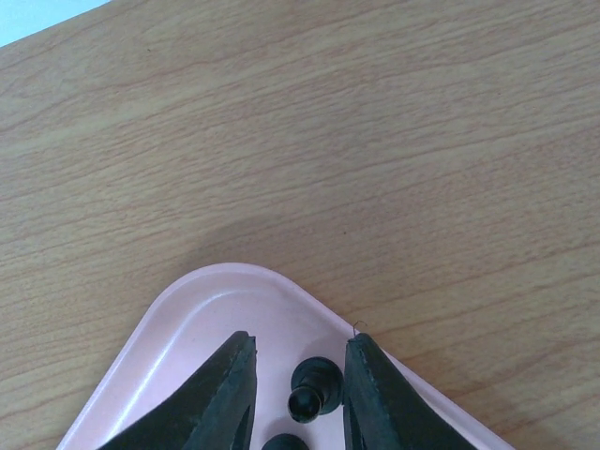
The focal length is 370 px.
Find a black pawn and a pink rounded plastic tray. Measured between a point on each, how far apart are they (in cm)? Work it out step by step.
Black pawn: pixel (317, 380), depth ≈ 10.4 cm
Pink rounded plastic tray: pixel (221, 299), depth ≈ 11.6 cm
Offset in the image plane ≈ 3.6 cm
Depth offset = 11.6 - 10.4 = 1.2 cm
Straight-line distance = √(offset in the image plane² + depth offset²) = √(3.6² + 1.2²) = 3.8 cm
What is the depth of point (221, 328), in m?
0.117
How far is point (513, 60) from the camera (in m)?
0.109
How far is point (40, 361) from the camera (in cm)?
14.0
